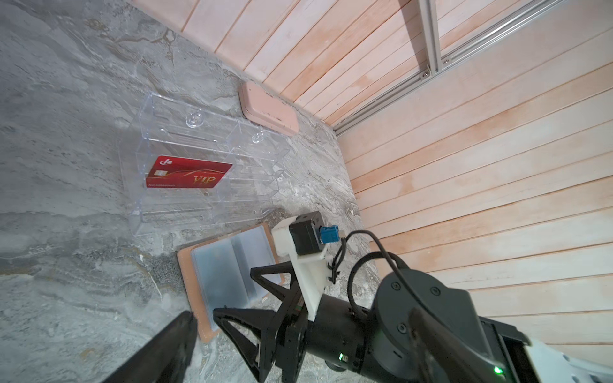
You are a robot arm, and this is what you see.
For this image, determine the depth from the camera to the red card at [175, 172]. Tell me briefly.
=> Approximately 23.3 centimeters.
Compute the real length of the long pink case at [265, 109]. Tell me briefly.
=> Somewhere around 15.7 centimeters.
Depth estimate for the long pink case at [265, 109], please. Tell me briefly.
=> 44.9 centimeters.
